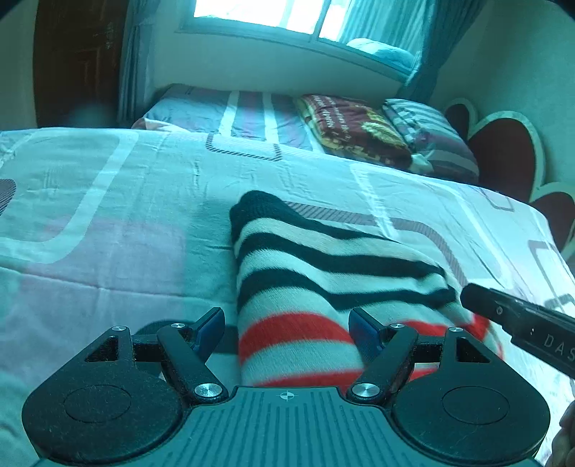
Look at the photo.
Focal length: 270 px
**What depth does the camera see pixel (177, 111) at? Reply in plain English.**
105.6 cm, roughly.

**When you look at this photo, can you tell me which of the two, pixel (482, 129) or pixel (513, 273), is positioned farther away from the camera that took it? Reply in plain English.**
Pixel (482, 129) is farther.

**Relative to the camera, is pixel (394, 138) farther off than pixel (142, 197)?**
Yes

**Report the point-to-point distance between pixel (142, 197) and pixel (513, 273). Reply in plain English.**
Roughly 54.5 cm.

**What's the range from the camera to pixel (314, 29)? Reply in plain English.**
It's about 129.6 cm away.

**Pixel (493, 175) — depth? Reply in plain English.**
Close to 125.6 cm.

